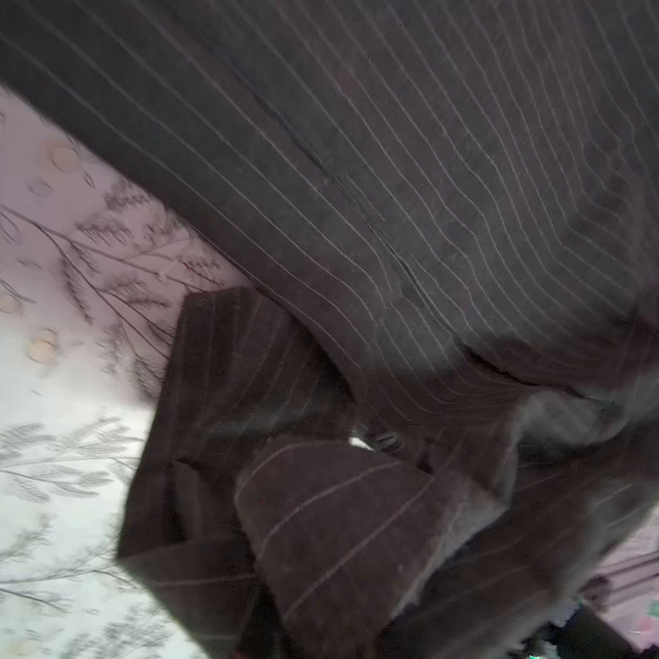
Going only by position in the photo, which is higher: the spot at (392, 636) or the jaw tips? the jaw tips
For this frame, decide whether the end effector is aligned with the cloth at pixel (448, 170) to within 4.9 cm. nope
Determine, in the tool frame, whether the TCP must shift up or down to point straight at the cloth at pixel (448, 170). up
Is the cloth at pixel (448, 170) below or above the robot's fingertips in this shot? above
